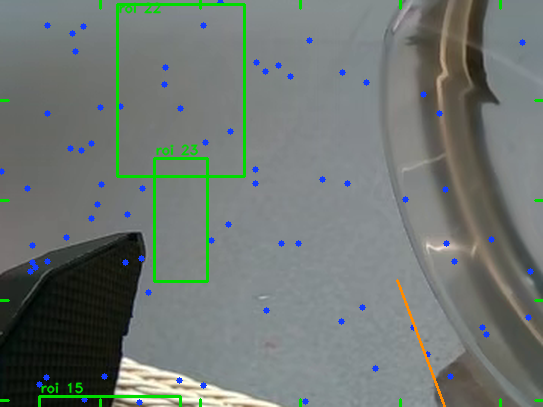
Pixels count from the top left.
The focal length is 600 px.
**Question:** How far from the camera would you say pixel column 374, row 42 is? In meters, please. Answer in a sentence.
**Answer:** The z-distance from the camera to pixel column 374, row 42 is 1.352 metres.

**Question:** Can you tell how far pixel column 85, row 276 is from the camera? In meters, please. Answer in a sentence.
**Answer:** Pixel column 85, row 276 has a depth from the camera of 0.094 metres.

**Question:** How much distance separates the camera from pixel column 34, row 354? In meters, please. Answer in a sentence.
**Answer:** The camera sees pixel column 34, row 354 at a depth of 0.079 metres.

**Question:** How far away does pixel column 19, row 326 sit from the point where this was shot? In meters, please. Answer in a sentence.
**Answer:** The distance between the lens and pixel column 19, row 326 is 0.077 metres.

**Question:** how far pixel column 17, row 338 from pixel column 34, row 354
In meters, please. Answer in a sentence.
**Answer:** Measured in 3D, the distance from pixel column 17, row 338 to pixel column 34, row 354 is 0.004 metres.

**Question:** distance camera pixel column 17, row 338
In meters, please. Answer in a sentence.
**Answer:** Pixel column 17, row 338 sits 0.076 metres from the camera.

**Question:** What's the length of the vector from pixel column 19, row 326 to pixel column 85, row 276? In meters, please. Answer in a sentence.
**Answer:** The direct distance between pixel column 19, row 326 and pixel column 85, row 276 works out to 0.017 metres.

